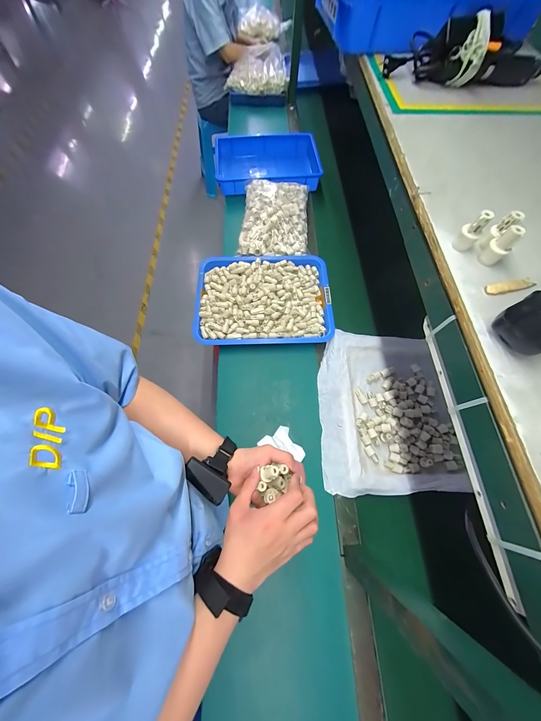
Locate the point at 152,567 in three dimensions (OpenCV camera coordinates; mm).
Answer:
(-113, 198, 235)

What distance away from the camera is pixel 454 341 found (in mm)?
306

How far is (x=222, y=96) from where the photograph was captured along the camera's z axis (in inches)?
59.54

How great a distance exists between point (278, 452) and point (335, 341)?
0.466 meters

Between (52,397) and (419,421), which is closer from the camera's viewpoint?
(52,397)

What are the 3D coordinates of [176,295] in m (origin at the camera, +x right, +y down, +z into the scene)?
(-0.809, -0.559, 2.111)

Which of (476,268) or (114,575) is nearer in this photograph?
(114,575)

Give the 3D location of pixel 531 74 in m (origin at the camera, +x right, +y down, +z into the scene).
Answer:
(0.507, -0.557, 0.478)

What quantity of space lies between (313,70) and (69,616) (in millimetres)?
2088

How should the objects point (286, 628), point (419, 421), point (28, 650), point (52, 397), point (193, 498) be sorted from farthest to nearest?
point (419, 421) → point (286, 628) → point (193, 498) → point (52, 397) → point (28, 650)

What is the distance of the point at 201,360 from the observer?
1421 mm

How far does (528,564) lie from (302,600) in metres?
0.515

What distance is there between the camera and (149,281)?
179.3cm

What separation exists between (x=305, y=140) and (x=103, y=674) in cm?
153.8

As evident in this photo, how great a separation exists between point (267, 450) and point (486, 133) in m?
0.631

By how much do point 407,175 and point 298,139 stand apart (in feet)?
3.323

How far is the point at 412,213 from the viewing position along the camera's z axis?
14.42 inches

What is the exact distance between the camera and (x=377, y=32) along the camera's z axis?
1.631ft

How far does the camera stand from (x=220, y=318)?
76.0cm

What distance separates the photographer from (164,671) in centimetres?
21.4

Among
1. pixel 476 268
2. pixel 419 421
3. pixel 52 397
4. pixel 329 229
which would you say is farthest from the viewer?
pixel 329 229

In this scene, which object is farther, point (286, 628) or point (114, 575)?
point (286, 628)

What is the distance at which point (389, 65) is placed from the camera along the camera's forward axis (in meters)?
0.466
